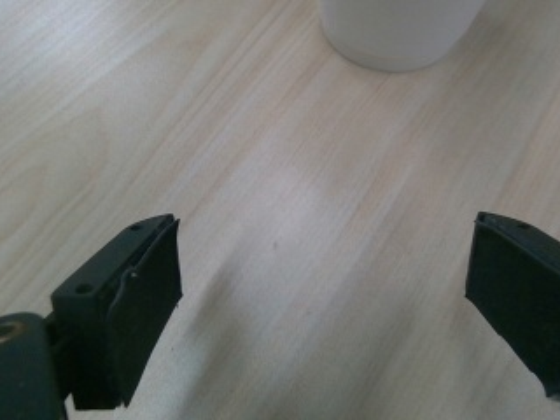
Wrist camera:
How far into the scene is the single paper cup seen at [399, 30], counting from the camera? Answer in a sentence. The single paper cup seen at [399, 30] lies at roughly 13.6cm from the camera.
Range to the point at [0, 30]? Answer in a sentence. From the lens, the point at [0, 30] is about 17.7cm away.
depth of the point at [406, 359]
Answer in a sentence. Relative to the camera, the point at [406, 359] sits at a depth of 11.7cm.
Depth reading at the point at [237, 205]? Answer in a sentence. In this image, the depth of the point at [237, 205] is roughly 13.8cm.
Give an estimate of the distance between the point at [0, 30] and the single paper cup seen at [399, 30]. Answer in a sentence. The point at [0, 30] and the single paper cup seen at [399, 30] are 17.8cm apart.
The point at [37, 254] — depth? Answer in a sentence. The range from the camera to the point at [37, 254] is 13.6cm.
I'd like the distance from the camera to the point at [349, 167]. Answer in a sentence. The estimated depth of the point at [349, 167] from the camera is 14.2cm.
